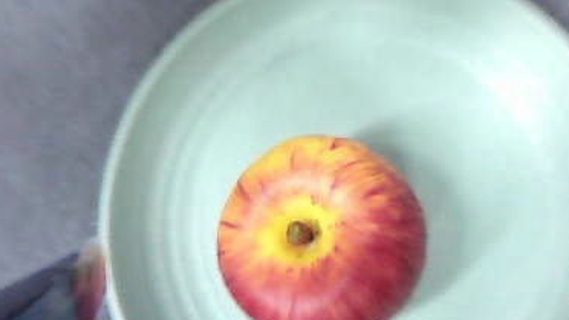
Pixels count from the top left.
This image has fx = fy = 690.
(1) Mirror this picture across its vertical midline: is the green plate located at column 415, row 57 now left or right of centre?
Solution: left
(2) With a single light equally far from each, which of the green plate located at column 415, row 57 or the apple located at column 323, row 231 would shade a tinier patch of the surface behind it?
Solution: the apple
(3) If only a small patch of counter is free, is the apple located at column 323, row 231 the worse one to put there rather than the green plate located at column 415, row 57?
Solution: no
